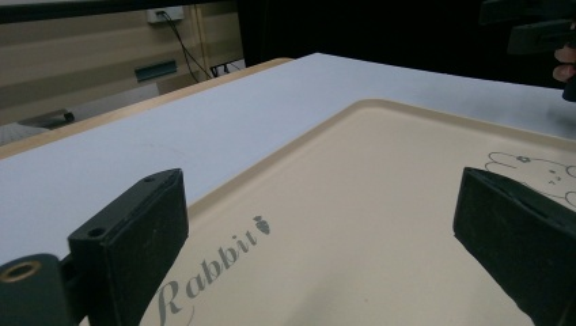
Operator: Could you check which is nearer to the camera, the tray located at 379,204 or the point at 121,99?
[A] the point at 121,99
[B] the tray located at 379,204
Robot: [B]
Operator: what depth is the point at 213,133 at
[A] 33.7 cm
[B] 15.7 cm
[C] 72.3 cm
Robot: [A]
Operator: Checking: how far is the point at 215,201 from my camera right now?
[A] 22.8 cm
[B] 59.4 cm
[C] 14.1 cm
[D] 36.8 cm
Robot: [A]
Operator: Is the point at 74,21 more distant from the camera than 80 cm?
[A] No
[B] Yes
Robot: [B]
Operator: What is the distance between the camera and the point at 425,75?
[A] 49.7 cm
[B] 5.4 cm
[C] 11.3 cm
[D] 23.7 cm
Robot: [A]
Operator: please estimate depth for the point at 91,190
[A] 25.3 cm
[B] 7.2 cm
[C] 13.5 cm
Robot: [A]
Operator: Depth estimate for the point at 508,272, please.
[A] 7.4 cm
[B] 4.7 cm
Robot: [A]
